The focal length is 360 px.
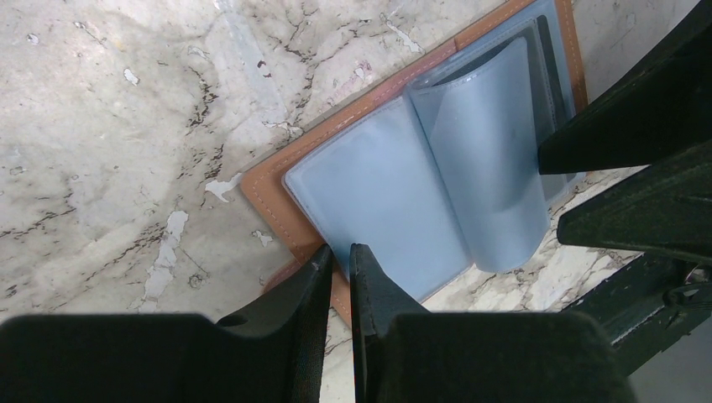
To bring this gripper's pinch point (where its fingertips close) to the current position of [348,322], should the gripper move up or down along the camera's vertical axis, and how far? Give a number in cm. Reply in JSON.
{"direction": "down", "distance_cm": 3.7}

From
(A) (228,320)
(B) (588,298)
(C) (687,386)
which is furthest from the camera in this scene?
(C) (687,386)

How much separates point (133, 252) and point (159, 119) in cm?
4.8

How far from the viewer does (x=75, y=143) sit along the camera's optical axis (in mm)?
111

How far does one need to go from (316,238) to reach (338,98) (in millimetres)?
56

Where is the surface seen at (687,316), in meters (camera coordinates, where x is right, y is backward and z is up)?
(0.285, -0.314, -0.096)

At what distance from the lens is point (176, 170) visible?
0.409 feet

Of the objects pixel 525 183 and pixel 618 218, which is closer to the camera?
pixel 618 218

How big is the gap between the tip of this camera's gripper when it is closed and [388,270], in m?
0.026

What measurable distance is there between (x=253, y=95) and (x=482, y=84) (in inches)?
3.38

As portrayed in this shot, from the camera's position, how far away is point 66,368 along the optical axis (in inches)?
1.20

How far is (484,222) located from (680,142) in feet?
0.278

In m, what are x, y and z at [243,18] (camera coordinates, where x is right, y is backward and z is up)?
(-0.038, -0.117, 0.061)

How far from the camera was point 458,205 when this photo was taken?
6.48 inches

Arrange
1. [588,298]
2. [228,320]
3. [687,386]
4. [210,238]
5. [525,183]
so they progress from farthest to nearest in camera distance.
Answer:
[687,386]
[588,298]
[525,183]
[210,238]
[228,320]

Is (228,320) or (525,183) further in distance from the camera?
(525,183)

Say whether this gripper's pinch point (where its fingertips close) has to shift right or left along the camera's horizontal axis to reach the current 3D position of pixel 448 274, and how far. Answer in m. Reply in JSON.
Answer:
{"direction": "right", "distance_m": 0.051}

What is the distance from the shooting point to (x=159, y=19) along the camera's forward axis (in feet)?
0.358

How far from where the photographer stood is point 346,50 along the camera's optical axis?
0.133 meters

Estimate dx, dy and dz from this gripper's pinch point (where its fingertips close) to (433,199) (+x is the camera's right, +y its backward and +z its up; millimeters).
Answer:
(40, -11, 21)

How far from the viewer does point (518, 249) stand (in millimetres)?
169

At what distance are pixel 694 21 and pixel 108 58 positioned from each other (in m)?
0.197

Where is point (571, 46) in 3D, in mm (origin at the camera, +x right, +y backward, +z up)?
(99, -168, 74)

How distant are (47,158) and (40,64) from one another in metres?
0.027

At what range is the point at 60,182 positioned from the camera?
4.44 inches

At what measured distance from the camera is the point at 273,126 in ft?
0.434

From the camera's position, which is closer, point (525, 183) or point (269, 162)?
point (269, 162)
